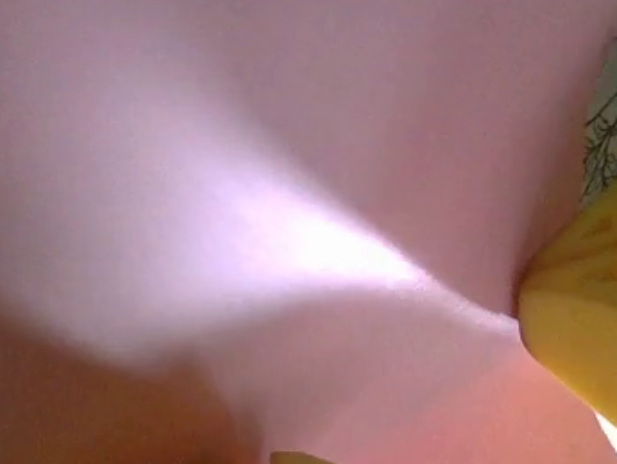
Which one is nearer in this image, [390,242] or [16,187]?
[16,187]

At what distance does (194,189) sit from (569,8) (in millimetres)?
59

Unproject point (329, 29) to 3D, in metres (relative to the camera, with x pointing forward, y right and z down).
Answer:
(0.073, 0.002, -0.021)

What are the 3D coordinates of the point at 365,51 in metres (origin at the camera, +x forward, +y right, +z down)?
(0.078, 0.006, -0.020)

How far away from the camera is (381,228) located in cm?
9.1

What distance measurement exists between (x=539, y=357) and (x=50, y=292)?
0.268ft

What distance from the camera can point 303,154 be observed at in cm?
7.8

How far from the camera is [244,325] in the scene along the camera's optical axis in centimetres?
8.2

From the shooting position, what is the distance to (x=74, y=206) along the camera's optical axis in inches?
2.49

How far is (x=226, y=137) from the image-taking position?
0.232 ft

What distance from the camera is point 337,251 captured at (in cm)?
8.7

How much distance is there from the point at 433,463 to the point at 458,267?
3.9cm

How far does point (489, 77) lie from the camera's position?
0.301 feet

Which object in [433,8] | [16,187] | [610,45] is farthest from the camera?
[610,45]

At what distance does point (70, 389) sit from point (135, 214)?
2.0cm

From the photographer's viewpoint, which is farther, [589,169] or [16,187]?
[589,169]

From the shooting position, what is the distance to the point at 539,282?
0.111 meters

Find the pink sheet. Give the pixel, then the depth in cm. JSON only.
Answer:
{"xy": [192, 72], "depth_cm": 6.5}
